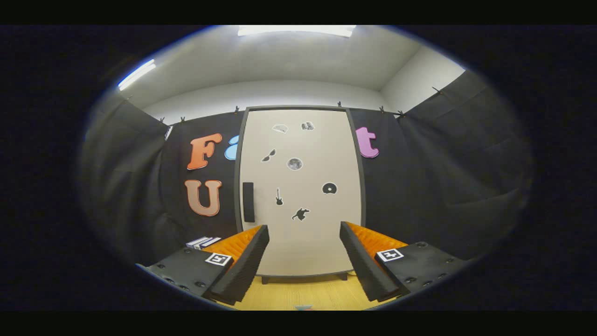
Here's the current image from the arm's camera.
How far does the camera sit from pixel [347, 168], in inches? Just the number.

19.1

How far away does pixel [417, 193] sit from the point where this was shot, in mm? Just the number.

934

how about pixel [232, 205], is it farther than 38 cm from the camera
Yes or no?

Yes

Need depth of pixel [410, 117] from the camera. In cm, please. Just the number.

101.3

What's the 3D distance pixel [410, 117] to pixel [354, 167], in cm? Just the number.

109.3

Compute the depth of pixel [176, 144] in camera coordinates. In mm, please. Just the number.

931

